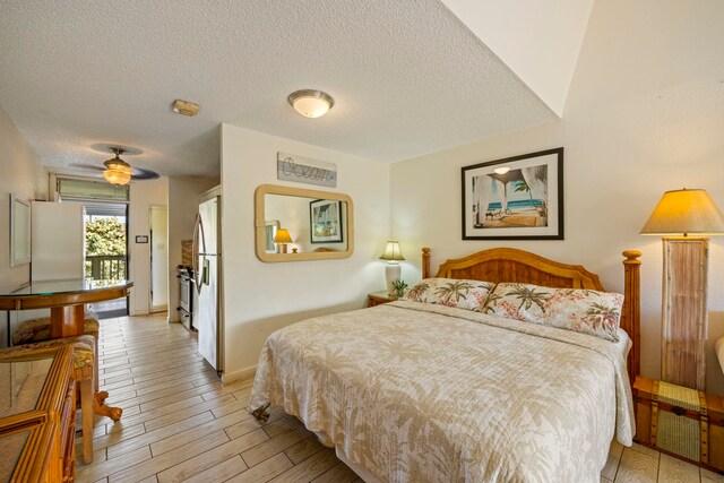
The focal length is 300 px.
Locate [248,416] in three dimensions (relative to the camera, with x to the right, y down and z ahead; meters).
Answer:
(-0.83, 1.28, 2.16)

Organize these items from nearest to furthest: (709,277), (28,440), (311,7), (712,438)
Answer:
(28,440) < (311,7) < (712,438) < (709,277)

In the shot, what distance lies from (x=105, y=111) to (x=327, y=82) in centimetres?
183

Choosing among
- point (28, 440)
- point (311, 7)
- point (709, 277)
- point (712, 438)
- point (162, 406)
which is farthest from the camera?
point (162, 406)

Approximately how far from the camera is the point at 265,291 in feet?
9.46

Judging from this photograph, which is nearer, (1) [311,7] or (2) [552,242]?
(1) [311,7]

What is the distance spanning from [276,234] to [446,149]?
83.3 inches

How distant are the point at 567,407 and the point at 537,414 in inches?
6.9

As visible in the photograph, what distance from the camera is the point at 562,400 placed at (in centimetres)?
117

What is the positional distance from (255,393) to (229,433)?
0.29 metres

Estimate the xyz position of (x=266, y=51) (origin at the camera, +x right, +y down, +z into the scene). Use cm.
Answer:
(-53, -105, 163)

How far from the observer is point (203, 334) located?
10.2ft

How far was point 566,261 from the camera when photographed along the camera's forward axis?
2.54 m

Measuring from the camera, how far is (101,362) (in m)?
3.10

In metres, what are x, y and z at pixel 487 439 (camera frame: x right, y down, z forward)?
(0.41, 0.65, 0.98)

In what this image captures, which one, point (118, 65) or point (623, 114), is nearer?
point (118, 65)

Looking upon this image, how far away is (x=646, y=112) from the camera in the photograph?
2.14m

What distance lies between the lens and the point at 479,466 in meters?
0.93

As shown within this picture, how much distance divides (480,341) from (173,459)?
6.39 feet

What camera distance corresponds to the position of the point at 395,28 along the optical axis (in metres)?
1.48

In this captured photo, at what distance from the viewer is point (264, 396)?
79.7 inches

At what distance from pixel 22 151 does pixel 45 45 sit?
81.4 inches

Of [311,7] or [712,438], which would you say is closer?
[311,7]
